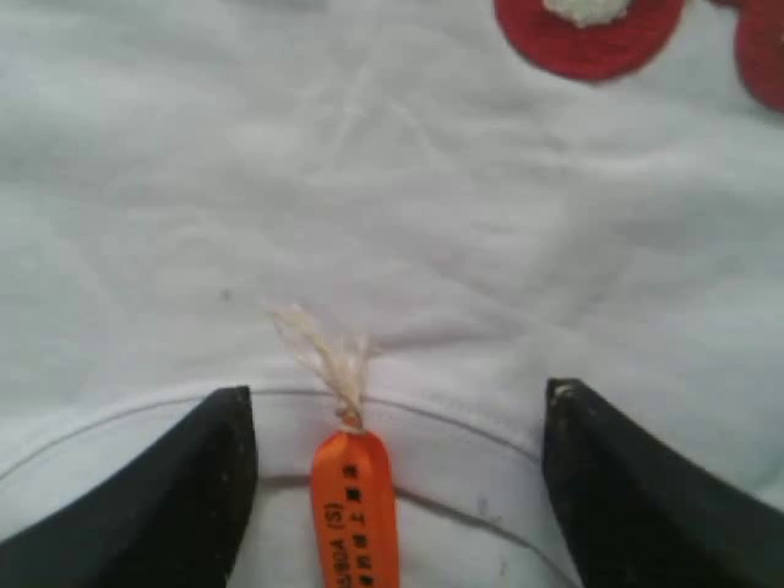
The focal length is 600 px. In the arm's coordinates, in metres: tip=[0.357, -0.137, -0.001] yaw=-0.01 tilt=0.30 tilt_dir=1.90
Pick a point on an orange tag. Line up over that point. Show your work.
Orange tag: at (352, 502)
Where the gripper would land: (404, 402)
Offset right in the image ≈ -0.009 m
Offset up in the image ≈ -0.017 m
Image right, in the arm's axes = (cos(yaw), sin(yaw)) = (cos(-0.01), sin(-0.01)) = (1.000, -0.010)
Image up, in the arm's axes = (-sin(yaw), cos(yaw)) = (0.010, 1.000)
Move = offset right · image right + offset up · image up = -0.009 · (1.000, -0.010) + (-0.017) · (0.010, 1.000) = (-0.009, -0.017) m
Target = tip + move = (0.357, -0.137) + (-0.009, -0.017) = (0.348, -0.154) m
Distance to move = √((-0.009)² + (-0.017)²) = 0.019 m
Lined up already (within 0.02 m)? 0.019 < 0.02, so yes
